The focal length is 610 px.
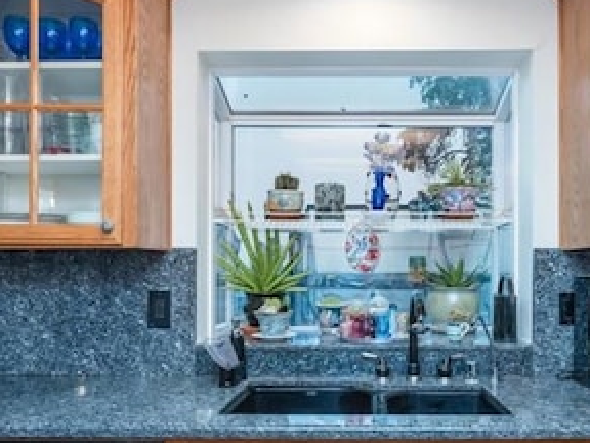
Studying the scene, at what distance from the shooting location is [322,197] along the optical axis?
7.65ft

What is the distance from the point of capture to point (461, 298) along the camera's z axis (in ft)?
7.28

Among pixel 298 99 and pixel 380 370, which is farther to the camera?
pixel 298 99

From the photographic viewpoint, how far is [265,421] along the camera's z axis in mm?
1476

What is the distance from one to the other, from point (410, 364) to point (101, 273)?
3.68 ft

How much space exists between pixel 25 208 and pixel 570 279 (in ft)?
5.83

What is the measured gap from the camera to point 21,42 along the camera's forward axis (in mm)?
2004

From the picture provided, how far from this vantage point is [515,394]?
5.62 ft

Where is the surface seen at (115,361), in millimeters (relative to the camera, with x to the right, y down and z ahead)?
(-615, 497, 2166)

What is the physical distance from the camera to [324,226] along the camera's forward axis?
7.57 feet

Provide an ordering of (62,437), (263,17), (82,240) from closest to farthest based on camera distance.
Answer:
(62,437)
(82,240)
(263,17)

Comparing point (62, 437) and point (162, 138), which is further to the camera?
point (162, 138)

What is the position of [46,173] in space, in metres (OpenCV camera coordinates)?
(-0.74, -0.13, 1.97)

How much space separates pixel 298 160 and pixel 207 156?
0.37m

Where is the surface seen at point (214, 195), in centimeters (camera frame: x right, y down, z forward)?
(-30, -9, 239)

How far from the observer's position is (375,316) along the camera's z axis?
220 centimetres

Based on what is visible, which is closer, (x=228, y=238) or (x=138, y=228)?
(x=138, y=228)

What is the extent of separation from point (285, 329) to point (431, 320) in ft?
1.79

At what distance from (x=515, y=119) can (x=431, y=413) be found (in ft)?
3.72

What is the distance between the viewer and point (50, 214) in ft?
6.38

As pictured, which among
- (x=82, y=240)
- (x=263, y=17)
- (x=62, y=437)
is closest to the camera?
(x=62, y=437)

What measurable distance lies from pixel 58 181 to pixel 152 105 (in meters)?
0.38

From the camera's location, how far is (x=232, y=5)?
2266mm
